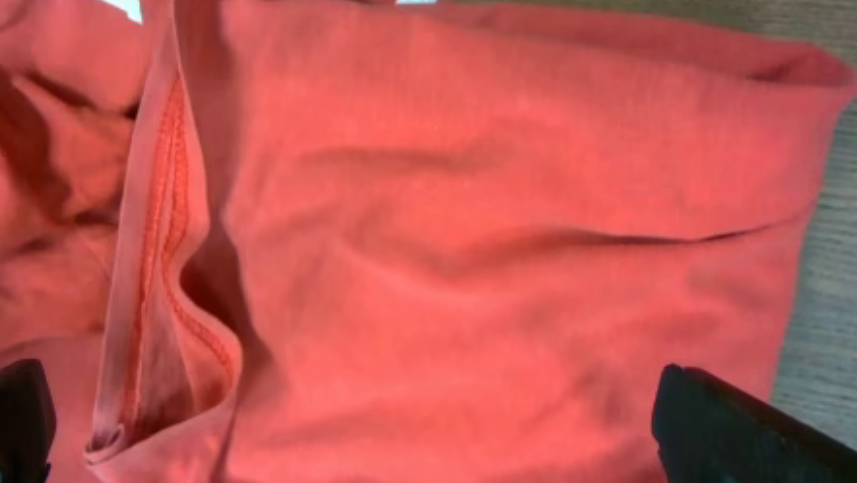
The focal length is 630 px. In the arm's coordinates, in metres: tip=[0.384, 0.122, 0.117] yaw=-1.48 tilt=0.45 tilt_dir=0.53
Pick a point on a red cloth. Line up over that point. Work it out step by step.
Red cloth: pixel (357, 225)
Going straight down, the gripper lands at: (434, 264)
Offset right in the image ≈ -0.026 m
Offset up in the image ≈ 0.011 m
Image right, in the arm's axes = (cos(yaw), sin(yaw)) = (cos(-1.48), sin(-1.48)) = (0.091, -0.996)
Image up, in the arm's axes = (-sin(yaw), cos(yaw)) = (0.996, 0.091)
Move = offset right × image right + offset up × image up = -0.026 × (0.091, -0.996) + 0.011 × (0.996, 0.091) = (0.009, 0.027) m
Goal = tip + move = (0.384, 0.122) + (0.009, 0.027) = (0.393, 0.149) m
Length of the move = √(0.009² + 0.027²) = 0.028 m
Lined up before the move (within 0.02 m)? 0.028 ≥ 0.02, so no
